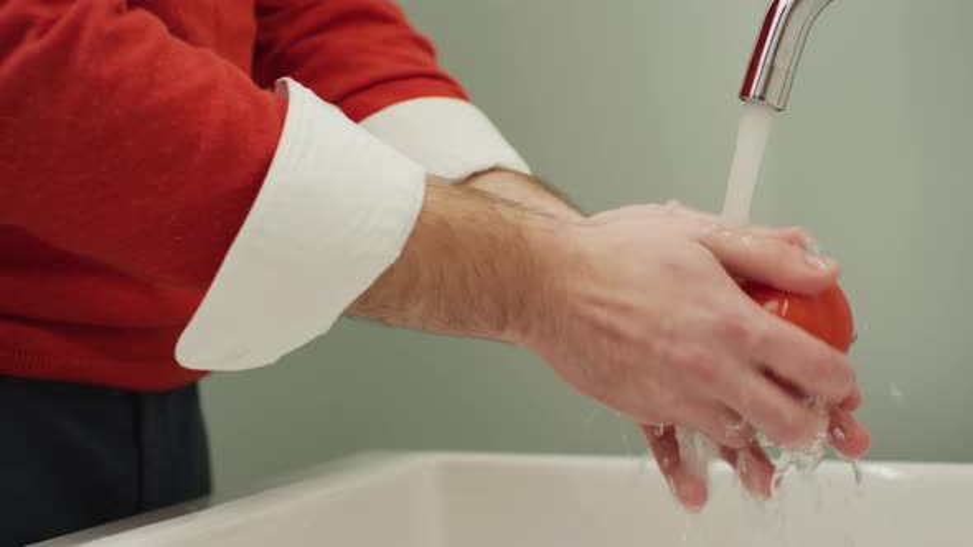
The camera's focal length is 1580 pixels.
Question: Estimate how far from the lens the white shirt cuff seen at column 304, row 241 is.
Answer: 0.716 metres

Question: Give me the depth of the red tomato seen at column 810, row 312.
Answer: 0.751 metres

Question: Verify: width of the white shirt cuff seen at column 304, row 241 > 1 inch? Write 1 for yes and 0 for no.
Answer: 1

